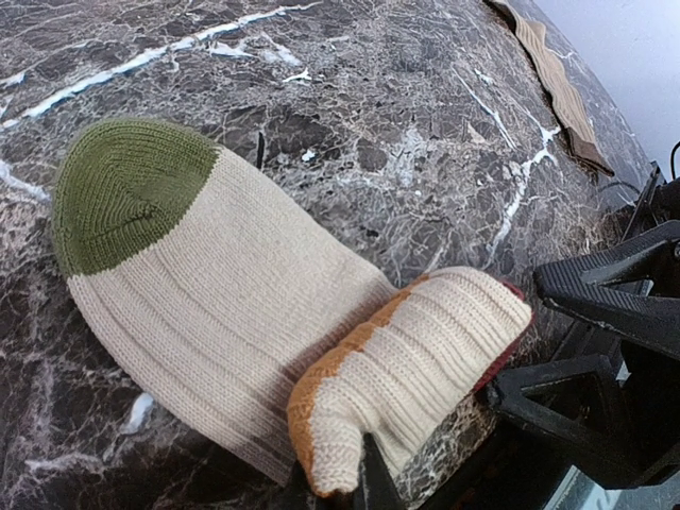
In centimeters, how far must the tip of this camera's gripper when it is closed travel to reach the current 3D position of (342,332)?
3.6

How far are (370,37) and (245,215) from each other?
0.151m

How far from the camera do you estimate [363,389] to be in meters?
0.084

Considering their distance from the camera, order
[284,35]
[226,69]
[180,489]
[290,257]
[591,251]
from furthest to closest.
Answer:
[591,251] → [284,35] → [226,69] → [290,257] → [180,489]

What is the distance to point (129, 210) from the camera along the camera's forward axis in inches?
3.80

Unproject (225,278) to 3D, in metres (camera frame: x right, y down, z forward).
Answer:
(-0.031, 0.007, 0.104)

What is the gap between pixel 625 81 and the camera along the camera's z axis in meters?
0.470

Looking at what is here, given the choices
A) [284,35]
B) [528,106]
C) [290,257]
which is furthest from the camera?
[528,106]

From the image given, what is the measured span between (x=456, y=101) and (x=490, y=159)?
4.3cm

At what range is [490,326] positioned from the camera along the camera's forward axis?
0.092m

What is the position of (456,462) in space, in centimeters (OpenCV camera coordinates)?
(4.9, 8.0, 12.0)

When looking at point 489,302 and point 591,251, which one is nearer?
point 489,302

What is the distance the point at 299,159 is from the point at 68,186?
8.4 cm

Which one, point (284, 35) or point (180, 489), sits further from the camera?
point (284, 35)

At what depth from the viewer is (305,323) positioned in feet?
0.354

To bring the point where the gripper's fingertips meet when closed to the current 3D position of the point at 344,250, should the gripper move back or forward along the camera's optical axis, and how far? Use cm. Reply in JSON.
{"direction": "forward", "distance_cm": 3.2}

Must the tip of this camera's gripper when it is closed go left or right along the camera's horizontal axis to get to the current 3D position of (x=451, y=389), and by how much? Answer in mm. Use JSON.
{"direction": "right", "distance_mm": 30}

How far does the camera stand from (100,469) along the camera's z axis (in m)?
0.076

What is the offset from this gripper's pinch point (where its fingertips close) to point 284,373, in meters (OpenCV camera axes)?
(-0.016, -0.021, 0.008)

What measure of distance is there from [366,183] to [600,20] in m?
0.711

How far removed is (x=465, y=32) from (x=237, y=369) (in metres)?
0.309

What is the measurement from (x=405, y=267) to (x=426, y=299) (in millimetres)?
46

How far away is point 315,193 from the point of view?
0.443 feet

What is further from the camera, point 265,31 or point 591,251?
point 591,251

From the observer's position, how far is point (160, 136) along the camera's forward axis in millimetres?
104

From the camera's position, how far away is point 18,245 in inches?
3.34

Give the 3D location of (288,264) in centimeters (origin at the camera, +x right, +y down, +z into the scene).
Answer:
(-1.3, 0.2, 11.3)
